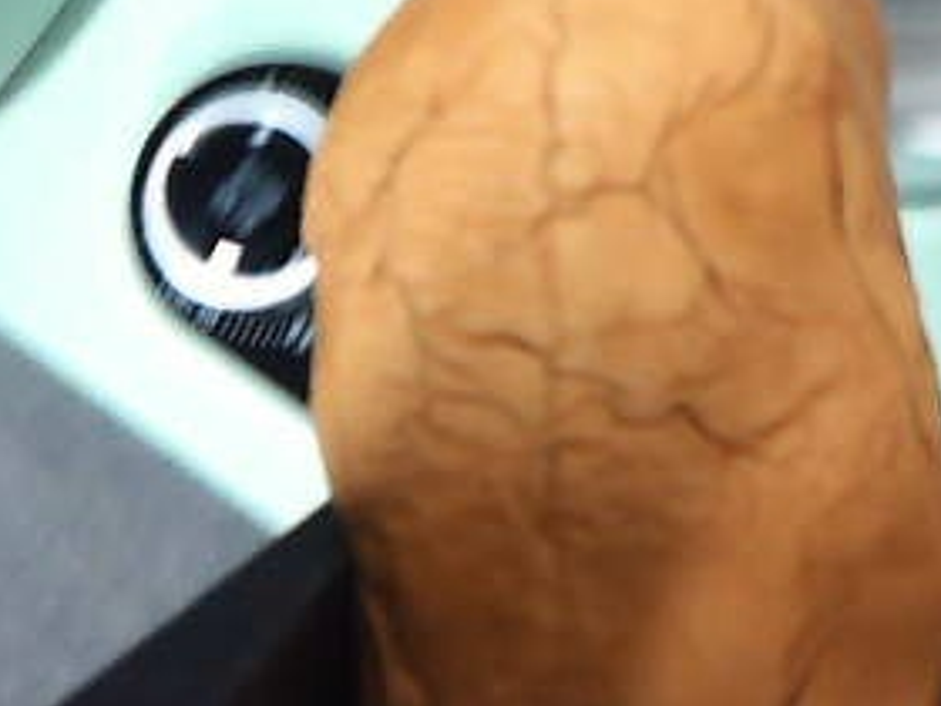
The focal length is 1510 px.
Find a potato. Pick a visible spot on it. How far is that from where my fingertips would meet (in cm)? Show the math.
Where the fingertips would meet: at (667, 533), depth ≈ 12.3 cm
Potato: at (633, 408), depth ≈ 10.5 cm
Forward = object depth − fingertip depth = 10.5 − 12.3 = -1.8 cm
Right of the fingertips ≈ -0.3 cm
Down from the fingertips ≈ -1.3 cm
Straight-line distance = √(forward² + right² + down²) = √((-1.8)² + (-0.3)² + (-1.3)²) = 2.2 cm
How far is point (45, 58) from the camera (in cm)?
25.8
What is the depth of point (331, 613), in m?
0.104
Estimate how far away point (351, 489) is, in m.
0.111
